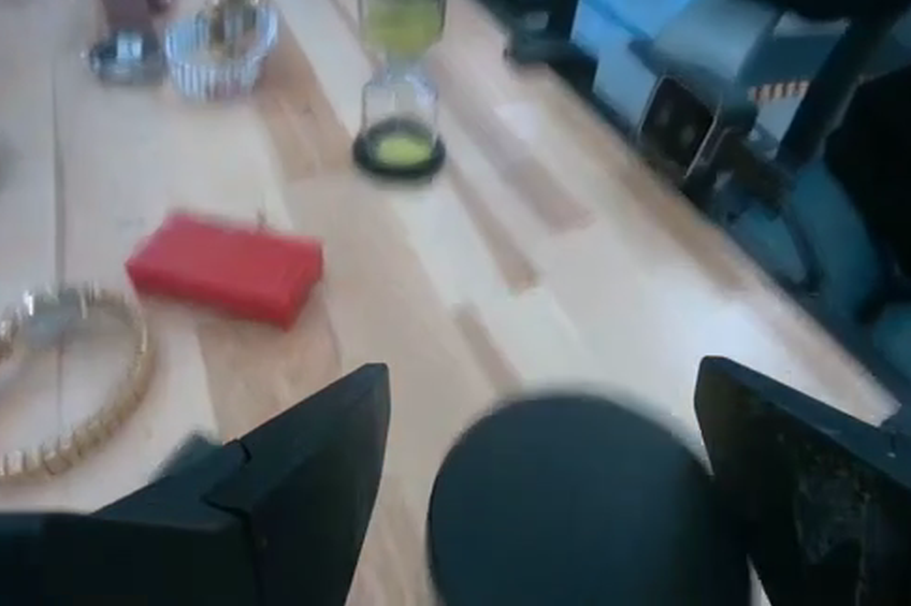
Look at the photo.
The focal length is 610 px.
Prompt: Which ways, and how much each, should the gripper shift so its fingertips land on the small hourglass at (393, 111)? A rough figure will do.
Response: Left by 6 cm / up by 3 cm / forward by 20 cm

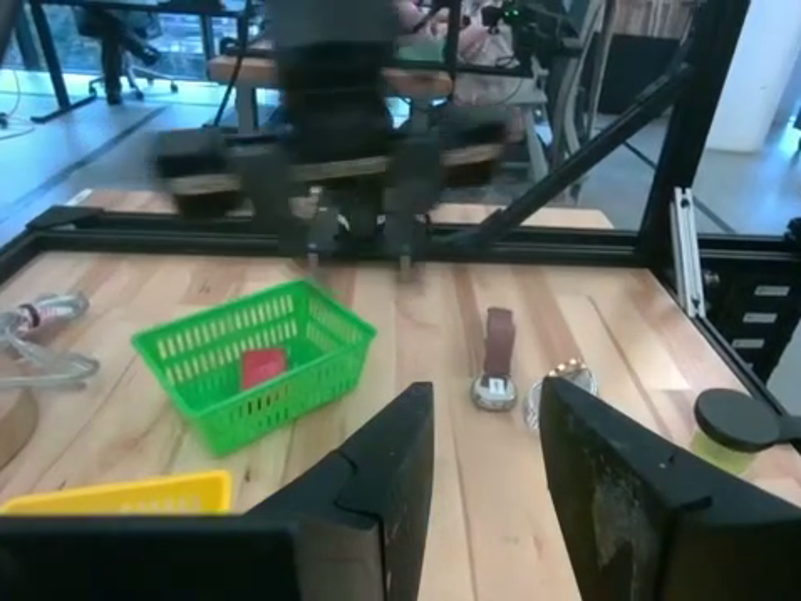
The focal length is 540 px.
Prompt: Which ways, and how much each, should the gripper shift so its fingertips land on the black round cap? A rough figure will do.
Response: Right by 16 cm / down by 11 cm / forward by 17 cm

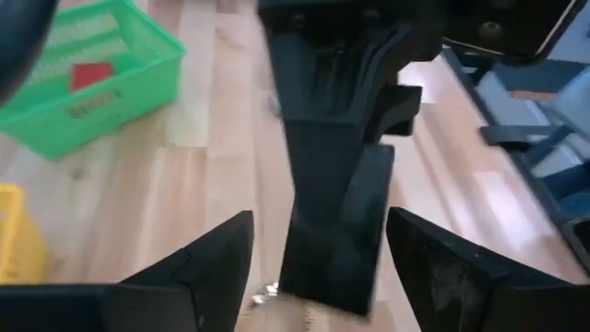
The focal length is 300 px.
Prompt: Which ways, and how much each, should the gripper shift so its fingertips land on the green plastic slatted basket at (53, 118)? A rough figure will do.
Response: Left by 19 cm / up by 2 cm / forward by 12 cm

